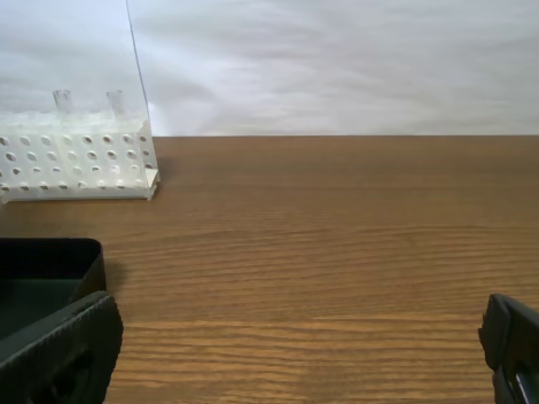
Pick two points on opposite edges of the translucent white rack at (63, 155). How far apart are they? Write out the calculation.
Actual size ~ 12.7 cm
Edge pixels: (63, 91), (65, 198)
Size in pixels = sqrt((65 - 63)**2 + (198 - 91)**2) = 107 px
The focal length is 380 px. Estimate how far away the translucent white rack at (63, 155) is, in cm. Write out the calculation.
Distance = focal length * actual size / size in pixels = 380 * 12.7 / 107 = 45.1 cm
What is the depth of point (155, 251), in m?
0.378
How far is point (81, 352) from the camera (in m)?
0.079
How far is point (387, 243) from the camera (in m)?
0.398
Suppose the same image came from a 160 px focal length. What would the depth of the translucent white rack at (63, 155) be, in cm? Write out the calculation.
Distance = focal length * actual size / size in pixels = 160 * 12.7 / 107 = 19.0 cm
